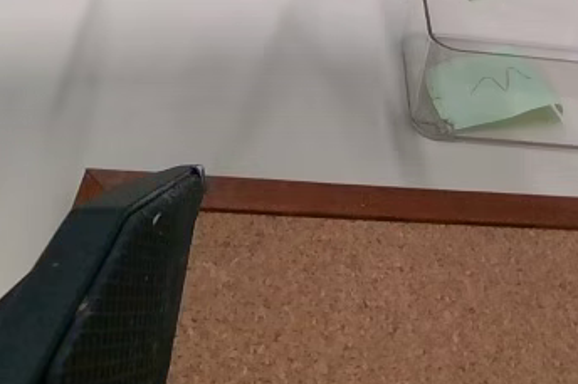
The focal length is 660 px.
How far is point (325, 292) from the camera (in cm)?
24.6
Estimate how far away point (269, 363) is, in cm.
22.2
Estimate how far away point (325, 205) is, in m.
0.281
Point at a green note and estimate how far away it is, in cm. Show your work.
Pixel: (481, 89)
Opposite edges: (430, 96), (547, 84)
Size in the image = √((547 − 430)² + (96 − 84)²) = 118 px
Physical size ≈ 6.1 cm
Depth = focal length × physical size / size in the image = 660 × 6.1 / 118 = 34.1 cm
